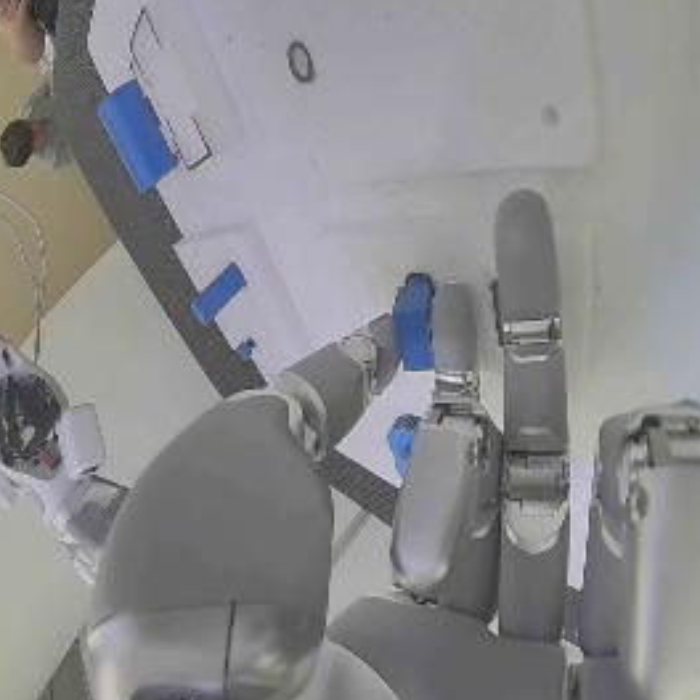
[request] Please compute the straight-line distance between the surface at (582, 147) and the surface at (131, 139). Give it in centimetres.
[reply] 25.1 centimetres
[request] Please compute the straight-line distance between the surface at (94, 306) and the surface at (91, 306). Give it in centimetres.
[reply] 1.1 centimetres
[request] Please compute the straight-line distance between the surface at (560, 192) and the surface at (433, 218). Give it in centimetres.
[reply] 4.4 centimetres
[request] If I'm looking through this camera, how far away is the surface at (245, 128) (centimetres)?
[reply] 16.3 centimetres
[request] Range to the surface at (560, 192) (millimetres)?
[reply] 84 millimetres
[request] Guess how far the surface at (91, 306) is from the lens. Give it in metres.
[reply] 1.206 metres
